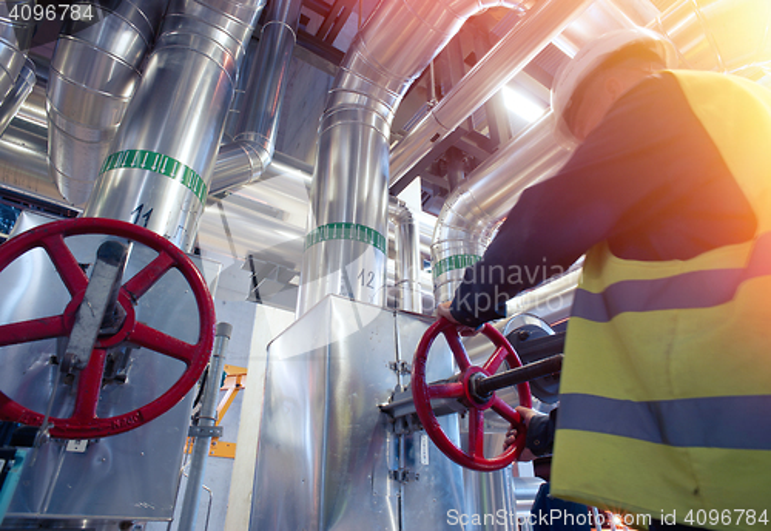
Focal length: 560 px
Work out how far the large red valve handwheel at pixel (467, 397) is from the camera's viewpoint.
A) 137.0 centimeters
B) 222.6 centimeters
A)
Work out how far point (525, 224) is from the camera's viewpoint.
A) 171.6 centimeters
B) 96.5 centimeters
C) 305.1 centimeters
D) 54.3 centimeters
B)
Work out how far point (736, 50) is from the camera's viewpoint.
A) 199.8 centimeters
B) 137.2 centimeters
A)
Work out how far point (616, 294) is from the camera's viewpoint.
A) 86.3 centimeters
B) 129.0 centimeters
A)
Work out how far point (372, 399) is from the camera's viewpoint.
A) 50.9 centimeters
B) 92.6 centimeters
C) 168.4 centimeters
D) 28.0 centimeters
C)
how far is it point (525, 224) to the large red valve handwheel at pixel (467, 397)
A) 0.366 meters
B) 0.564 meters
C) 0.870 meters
B)
